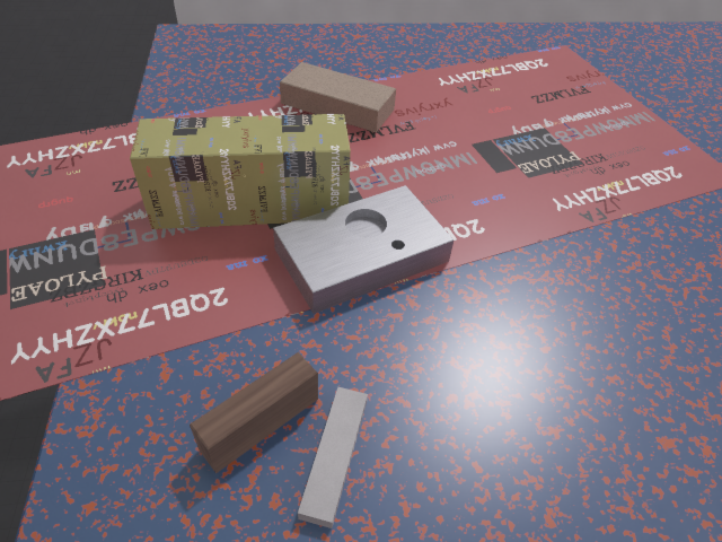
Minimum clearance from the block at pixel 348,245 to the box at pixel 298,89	3.7 in
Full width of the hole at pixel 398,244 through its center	0.3 in
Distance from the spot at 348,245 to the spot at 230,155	3.6 in
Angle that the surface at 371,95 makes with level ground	0 degrees
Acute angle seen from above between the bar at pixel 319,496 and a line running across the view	76 degrees
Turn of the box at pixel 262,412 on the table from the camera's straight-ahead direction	46 degrees
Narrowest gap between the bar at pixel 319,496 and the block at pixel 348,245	2.2 in
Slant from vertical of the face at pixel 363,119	0 degrees
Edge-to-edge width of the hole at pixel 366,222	1.1 in
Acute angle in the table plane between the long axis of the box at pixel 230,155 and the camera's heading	80 degrees
